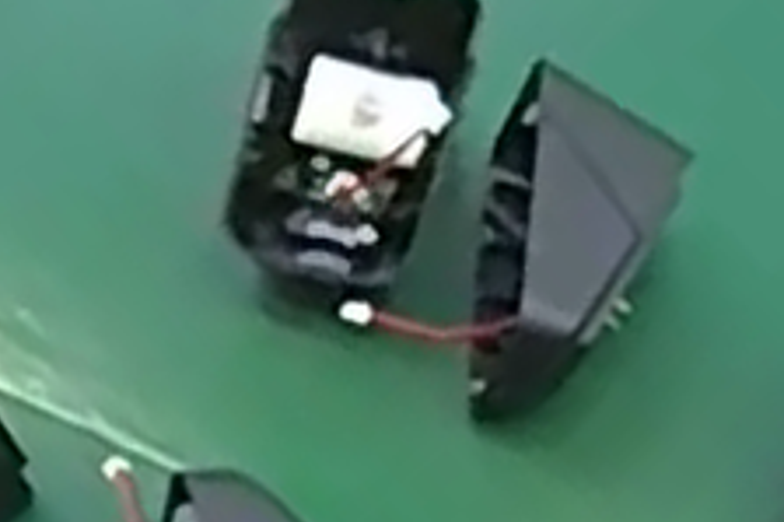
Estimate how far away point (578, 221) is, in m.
0.451
